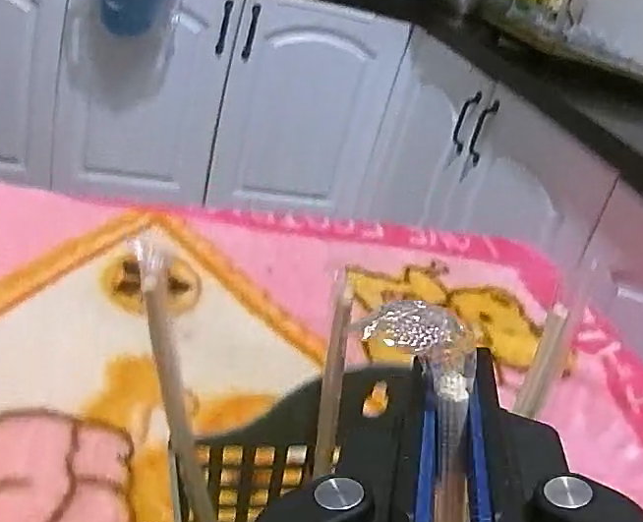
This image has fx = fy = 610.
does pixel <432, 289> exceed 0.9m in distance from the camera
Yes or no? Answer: No
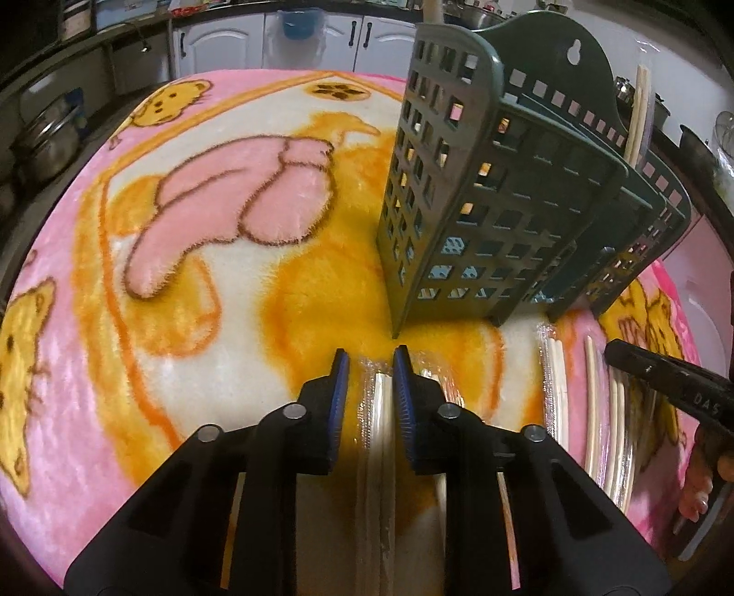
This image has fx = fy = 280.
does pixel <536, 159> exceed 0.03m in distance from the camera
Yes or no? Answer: Yes
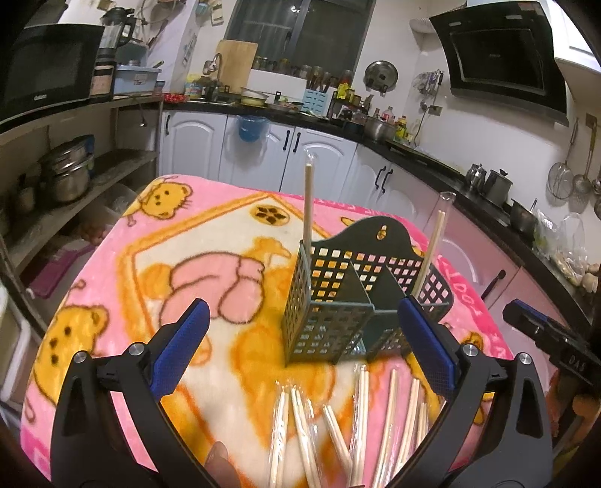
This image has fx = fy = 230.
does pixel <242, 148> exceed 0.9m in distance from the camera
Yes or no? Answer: Yes
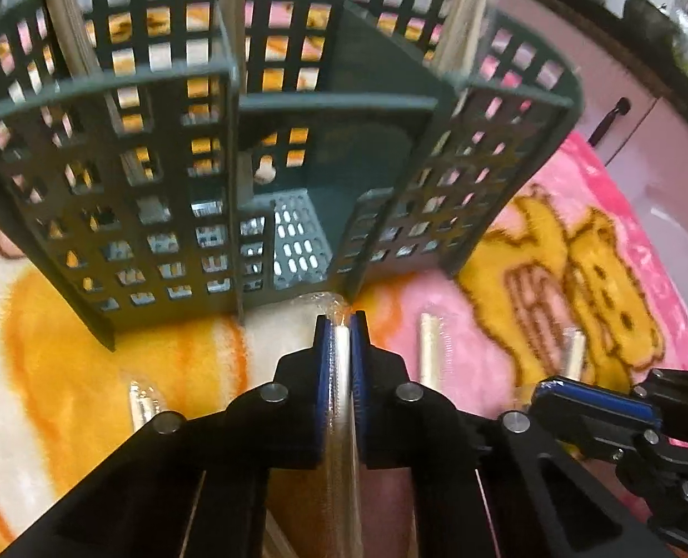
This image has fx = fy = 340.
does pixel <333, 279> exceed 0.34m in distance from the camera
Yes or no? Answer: No
